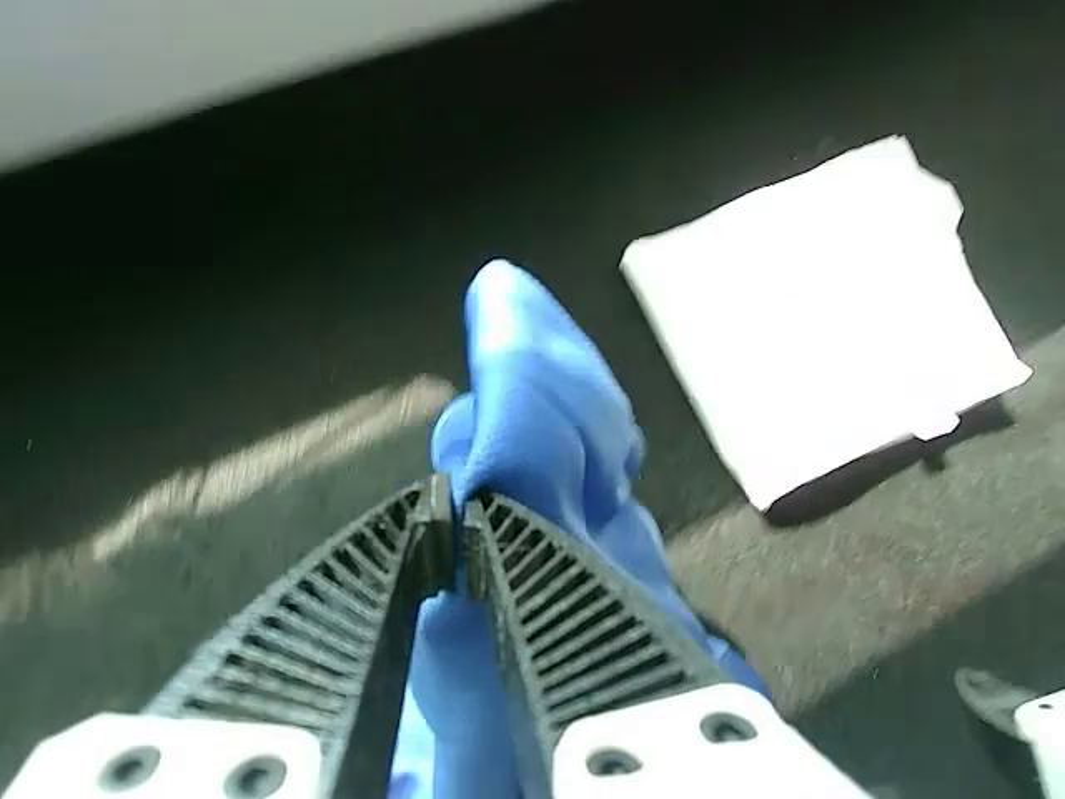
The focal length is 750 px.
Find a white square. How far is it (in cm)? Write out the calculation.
Location: (824, 318)
Endpoints: (766, 186), (905, 463)
Size in pixels = √((905 − 766)² + (463 − 186)²) = 310 px
Actual size ≈ 17.7 cm
Distance = focal length × actual size ÷ size in pixels = 750 × 17.7 ÷ 310 = 42.8 cm
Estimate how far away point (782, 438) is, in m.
0.376
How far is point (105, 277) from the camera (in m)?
0.406
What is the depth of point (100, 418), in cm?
37.2
